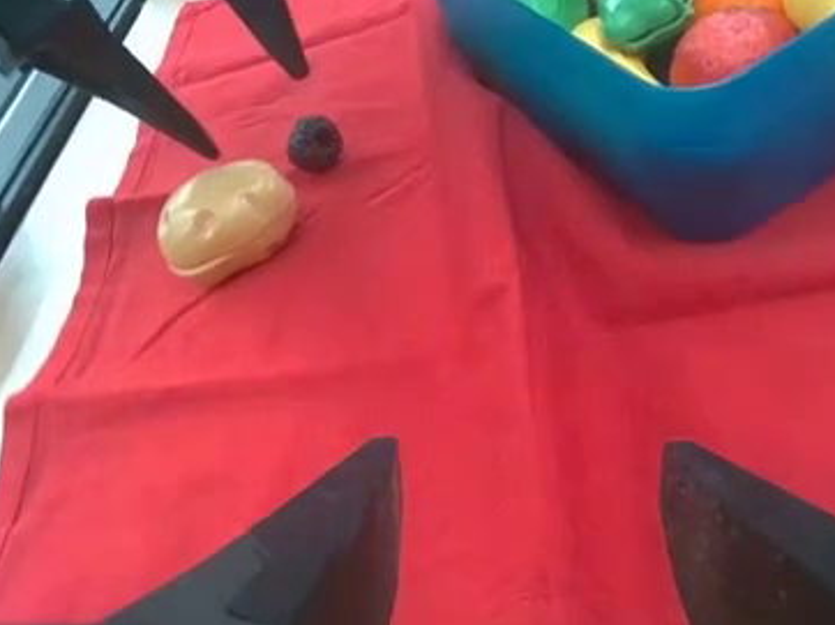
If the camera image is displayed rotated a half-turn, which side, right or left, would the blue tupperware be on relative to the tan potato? Left.
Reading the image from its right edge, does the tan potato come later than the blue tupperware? Yes.
